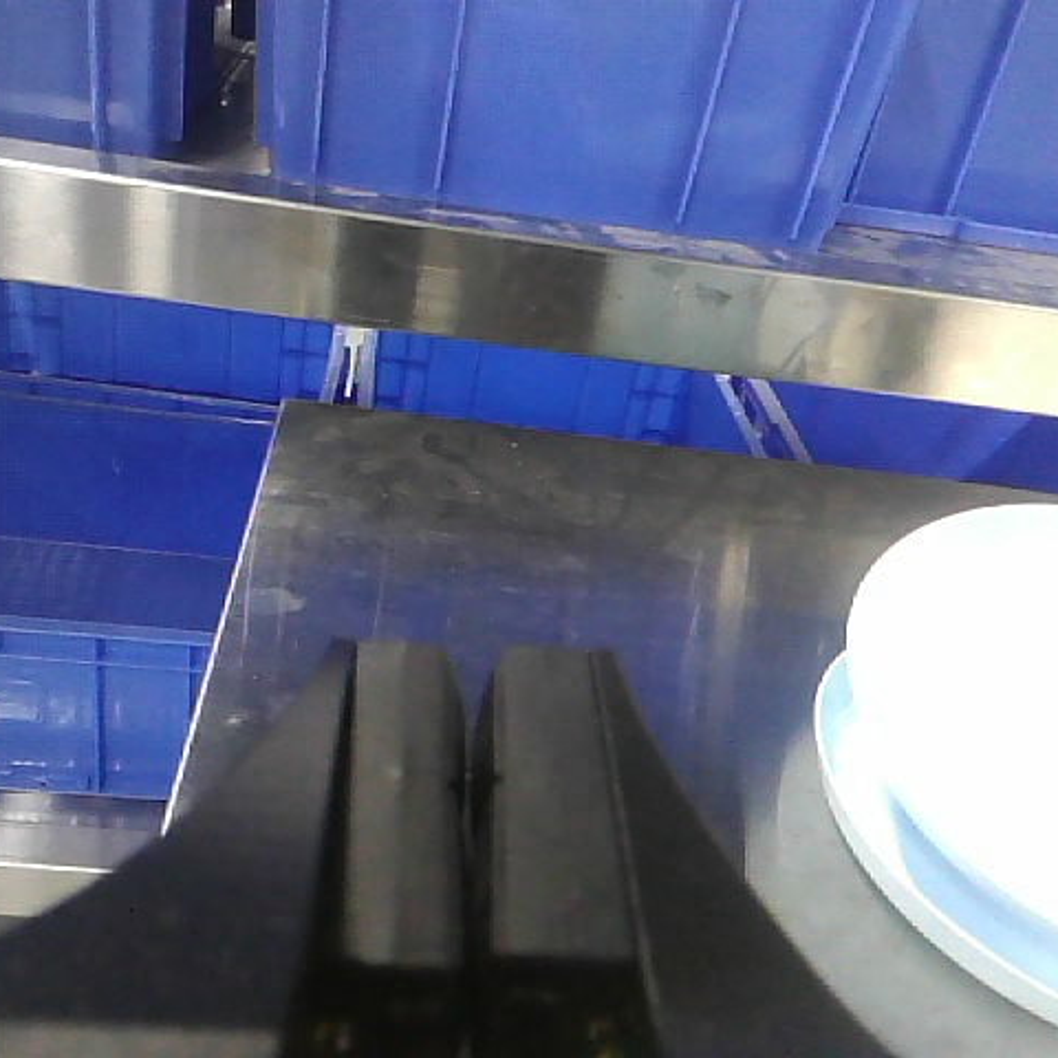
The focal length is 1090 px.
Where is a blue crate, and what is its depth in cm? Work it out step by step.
Location: (664, 115)
Edge pixels: (261, 122), (869, 122)
Apparent size = 869 - 261 = 608 px
Real size: about 31.8 cm
Depth = focal length * real size / apparent size = 1090 * 31.8 / 608 = 57.0 cm
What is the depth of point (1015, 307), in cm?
56.0
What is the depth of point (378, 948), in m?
0.078
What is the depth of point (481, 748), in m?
0.100
